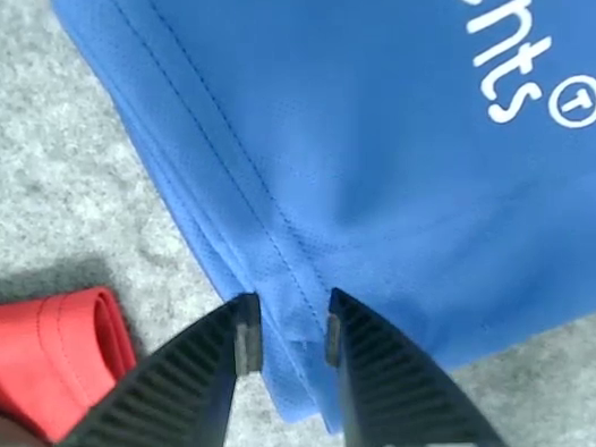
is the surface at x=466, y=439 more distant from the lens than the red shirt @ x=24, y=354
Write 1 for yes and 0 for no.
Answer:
0
